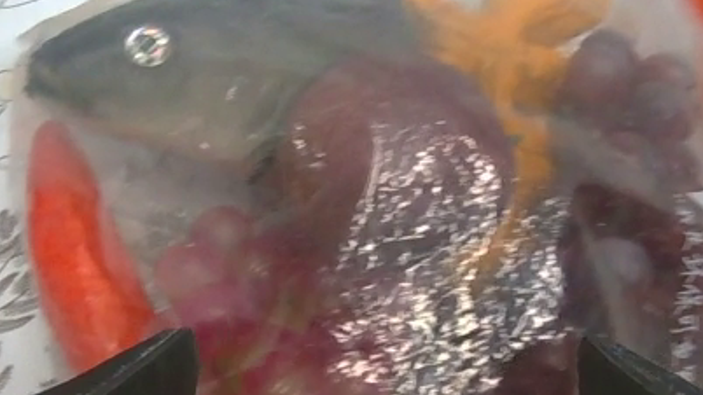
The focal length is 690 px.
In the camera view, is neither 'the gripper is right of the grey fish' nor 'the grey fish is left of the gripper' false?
yes
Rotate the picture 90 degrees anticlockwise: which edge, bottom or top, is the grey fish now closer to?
bottom
